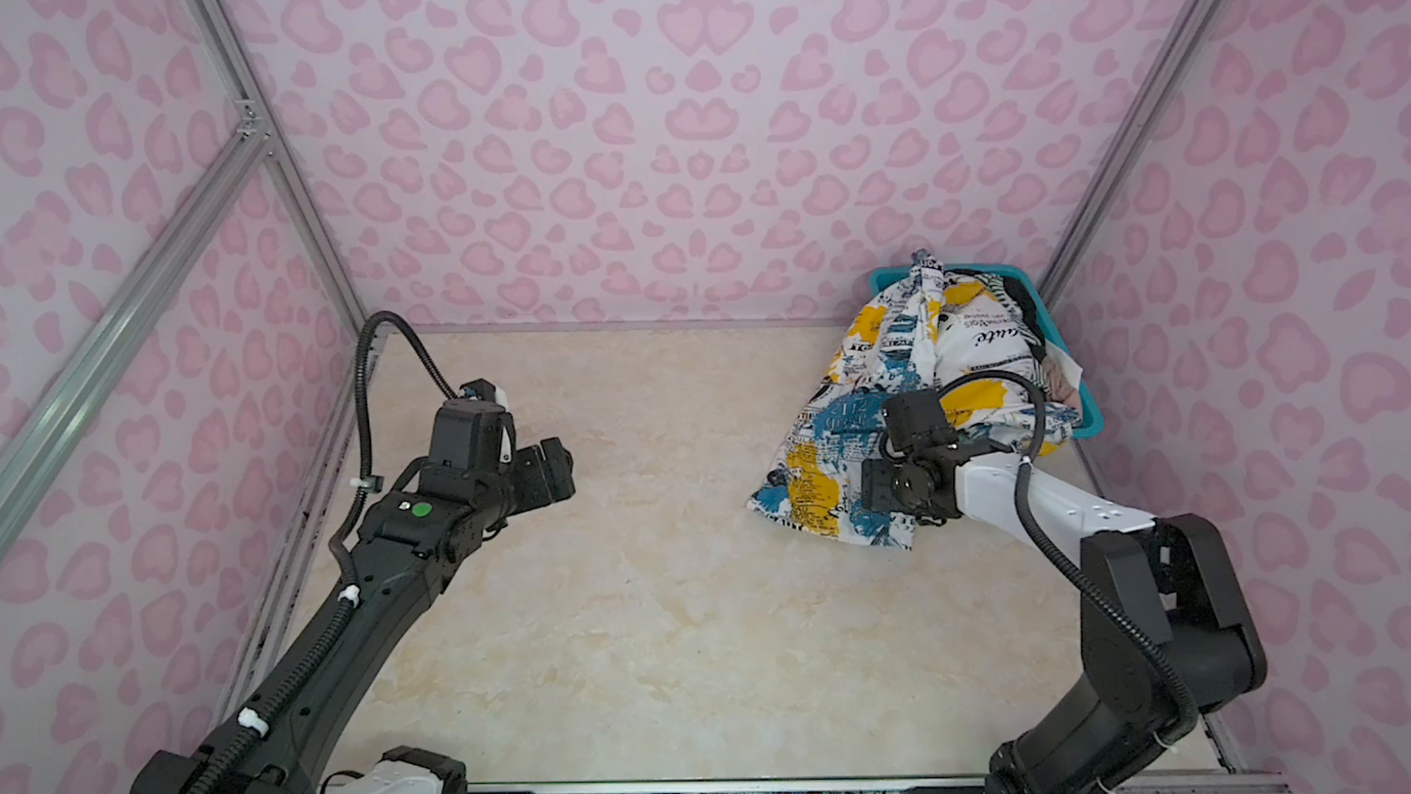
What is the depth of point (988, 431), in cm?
94.1
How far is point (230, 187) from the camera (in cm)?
85.1
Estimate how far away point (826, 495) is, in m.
0.987
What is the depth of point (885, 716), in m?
0.824
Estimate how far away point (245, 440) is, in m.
0.951
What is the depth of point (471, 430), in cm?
61.0
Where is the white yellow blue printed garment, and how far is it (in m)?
(925, 330), 0.955 m
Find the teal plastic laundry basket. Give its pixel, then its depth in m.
(879, 280), 1.159 m
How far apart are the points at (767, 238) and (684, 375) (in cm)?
26.0
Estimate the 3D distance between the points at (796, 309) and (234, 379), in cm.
87.8
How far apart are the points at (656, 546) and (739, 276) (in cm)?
48.5
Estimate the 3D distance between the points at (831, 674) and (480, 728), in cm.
42.4
